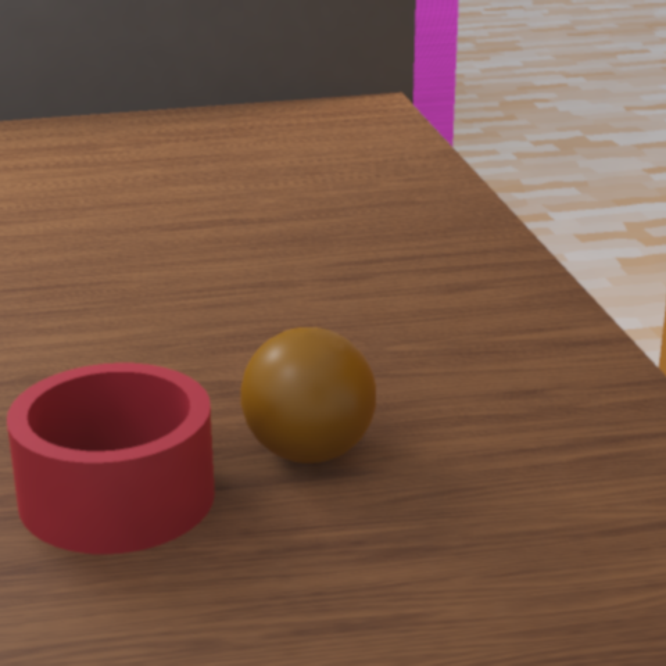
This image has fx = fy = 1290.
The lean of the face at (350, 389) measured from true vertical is 27 degrees.
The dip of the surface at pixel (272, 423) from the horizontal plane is 90 degrees.
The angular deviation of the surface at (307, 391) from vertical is 30 degrees.
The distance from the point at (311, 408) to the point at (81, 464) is 114 mm.
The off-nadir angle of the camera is 64 degrees.
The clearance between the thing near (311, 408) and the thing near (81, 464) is 20 mm.
